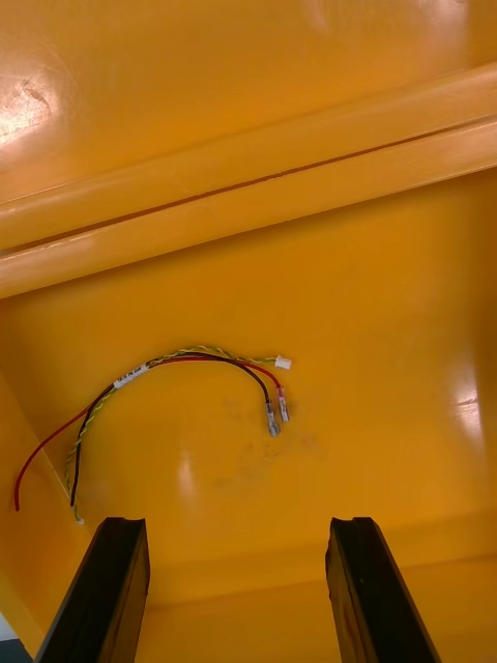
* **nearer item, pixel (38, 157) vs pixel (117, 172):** pixel (117, 172)
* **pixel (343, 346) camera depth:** 9.1 in
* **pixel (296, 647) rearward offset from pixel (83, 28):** 3.7 in
